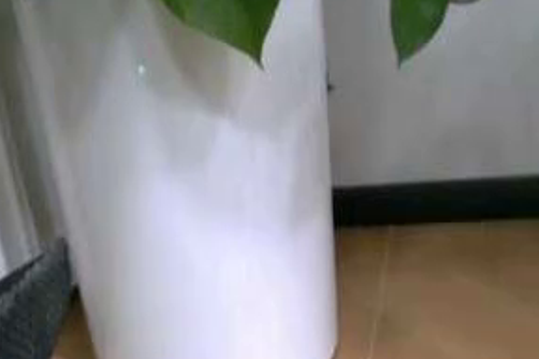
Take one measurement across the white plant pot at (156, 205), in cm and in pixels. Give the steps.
Actual size ≈ 32.7 cm
Edges: (64, 223), (327, 174)
Size in the image = √((327 − 64)² + (223 − 174)²) = 268 px
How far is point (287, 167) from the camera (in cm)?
69.6
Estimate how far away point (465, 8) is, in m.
1.03
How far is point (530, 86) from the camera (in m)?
1.04
